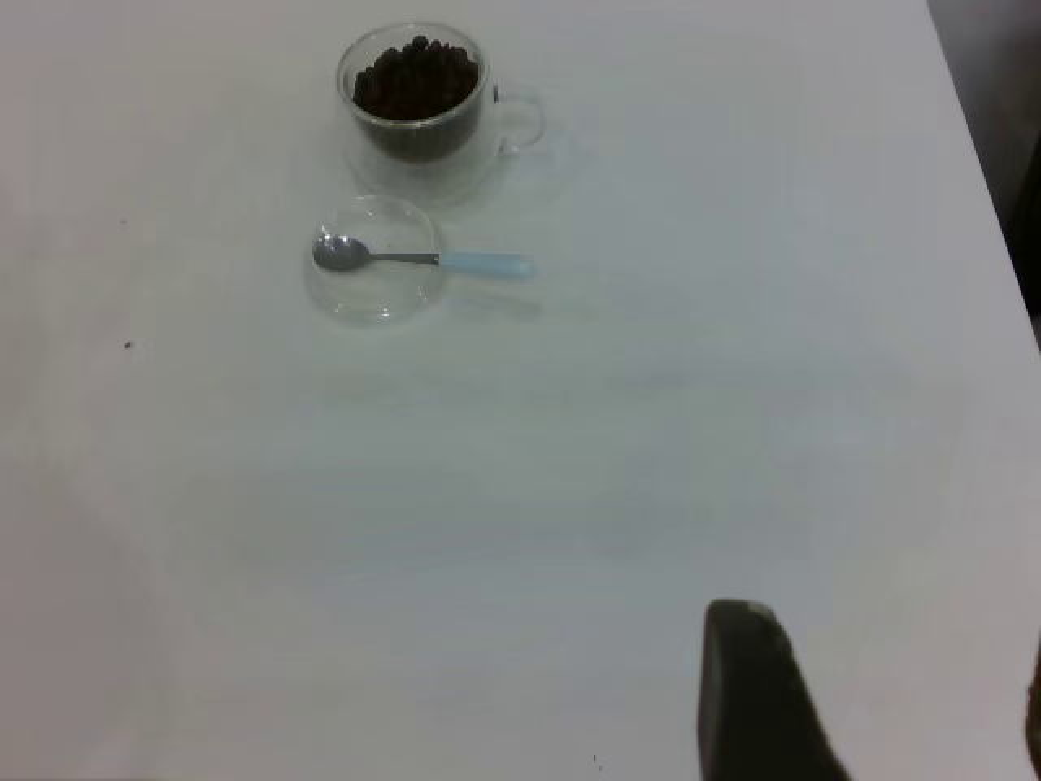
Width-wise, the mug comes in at 4.3 in.
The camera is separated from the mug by 22.9 in.
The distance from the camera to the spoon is 22.8 in.
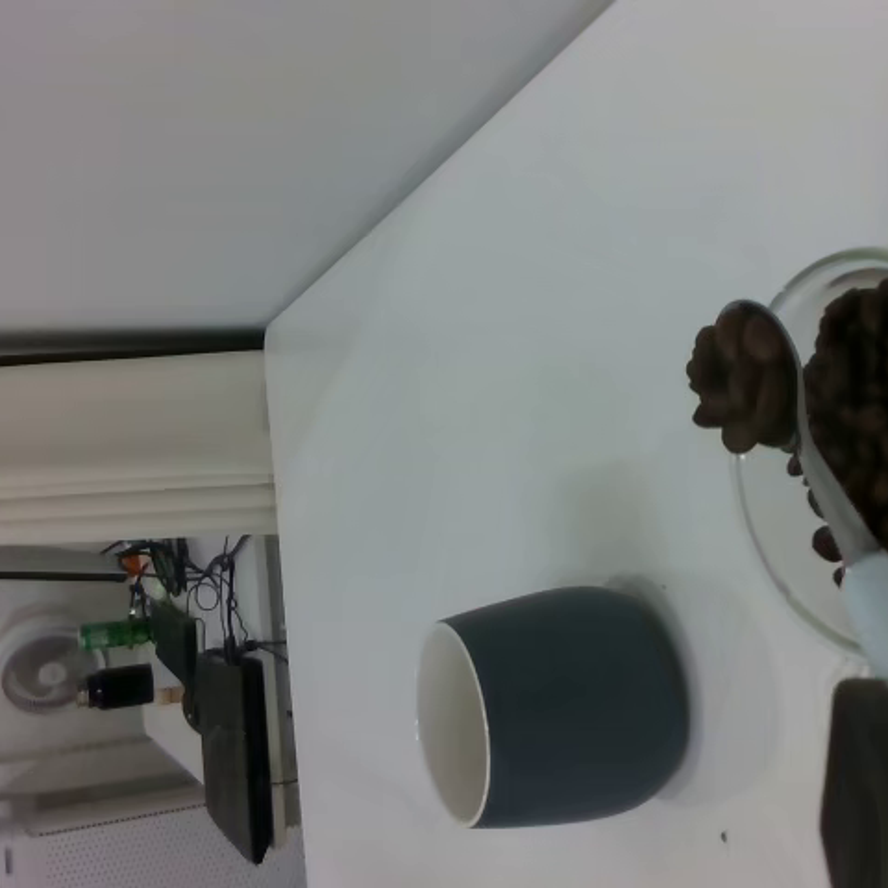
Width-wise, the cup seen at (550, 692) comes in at 4.3 in.
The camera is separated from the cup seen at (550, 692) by 16.0 in.
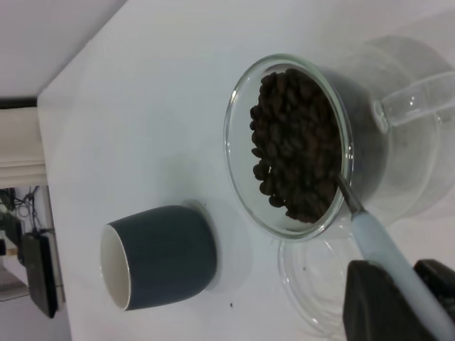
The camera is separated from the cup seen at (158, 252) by 14.4 in.
